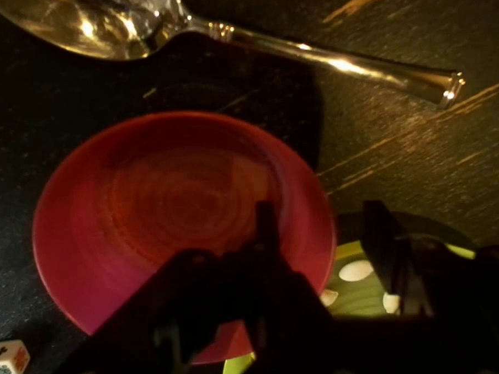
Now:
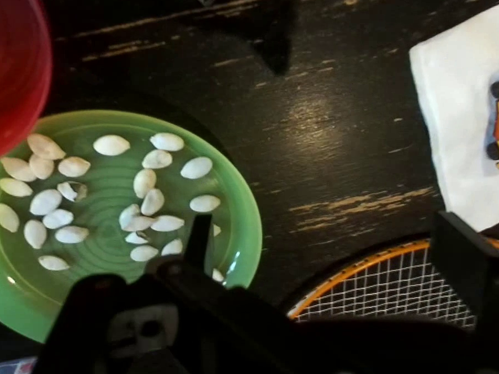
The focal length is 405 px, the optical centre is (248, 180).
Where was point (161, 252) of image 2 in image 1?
hidden
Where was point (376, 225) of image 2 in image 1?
out of view
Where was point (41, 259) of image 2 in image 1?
out of view
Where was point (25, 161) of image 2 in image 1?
hidden
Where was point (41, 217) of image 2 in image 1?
hidden
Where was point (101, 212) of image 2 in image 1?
hidden
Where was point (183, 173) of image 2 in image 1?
hidden
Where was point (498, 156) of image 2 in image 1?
out of view
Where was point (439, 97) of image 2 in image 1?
out of view
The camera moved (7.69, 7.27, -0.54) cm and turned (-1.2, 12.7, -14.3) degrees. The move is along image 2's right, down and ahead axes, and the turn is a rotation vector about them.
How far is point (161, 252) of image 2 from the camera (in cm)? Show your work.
In image 1: hidden, so can't triangulate
Depth ≈ 28.2 cm
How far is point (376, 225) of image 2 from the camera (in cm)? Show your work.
In image 1: out of view, so can't triangulate
Depth ≈ 30.3 cm
